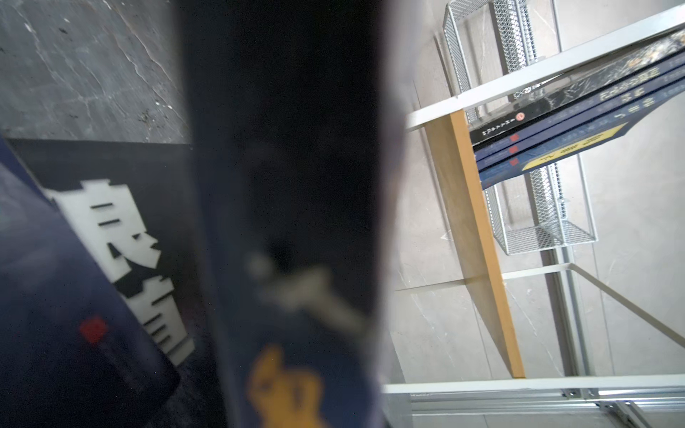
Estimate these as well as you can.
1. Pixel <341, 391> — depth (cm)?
Close to 6.7 cm.
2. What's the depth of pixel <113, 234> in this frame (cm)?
It's about 11.1 cm away.
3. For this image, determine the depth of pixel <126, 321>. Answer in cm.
Depth: 8.9 cm.
